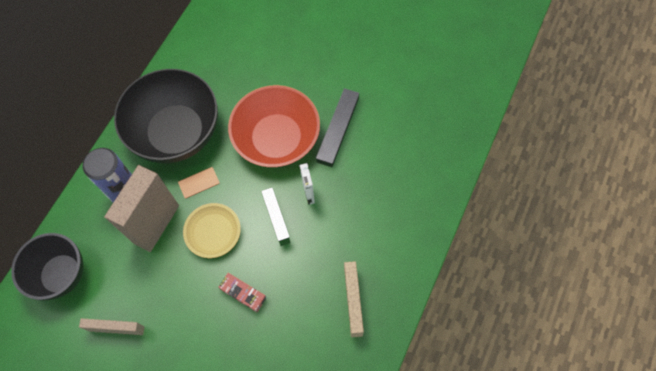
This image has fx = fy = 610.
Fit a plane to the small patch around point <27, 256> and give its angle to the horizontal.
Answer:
About 76 degrees
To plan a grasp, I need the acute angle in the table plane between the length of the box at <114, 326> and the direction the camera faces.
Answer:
About 83 degrees
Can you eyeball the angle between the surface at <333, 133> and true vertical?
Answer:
About 90 degrees
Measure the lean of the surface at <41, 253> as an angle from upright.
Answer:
About 24 degrees
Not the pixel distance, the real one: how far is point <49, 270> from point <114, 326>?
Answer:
About 7 inches
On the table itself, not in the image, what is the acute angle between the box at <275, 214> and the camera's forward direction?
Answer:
About 17 degrees
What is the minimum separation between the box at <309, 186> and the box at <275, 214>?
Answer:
About 2 inches
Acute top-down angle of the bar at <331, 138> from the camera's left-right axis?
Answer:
About 70 degrees
